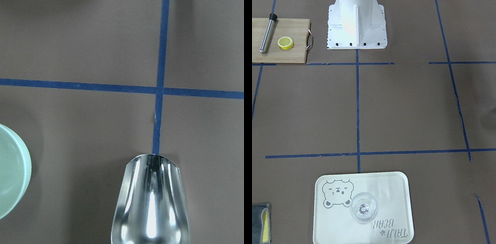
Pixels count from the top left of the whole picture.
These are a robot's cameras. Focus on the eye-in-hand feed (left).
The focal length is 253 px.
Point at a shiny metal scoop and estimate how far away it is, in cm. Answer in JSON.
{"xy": [149, 205], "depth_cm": 32.9}
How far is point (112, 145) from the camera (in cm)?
36.1
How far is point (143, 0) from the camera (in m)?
0.361
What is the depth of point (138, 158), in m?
0.348
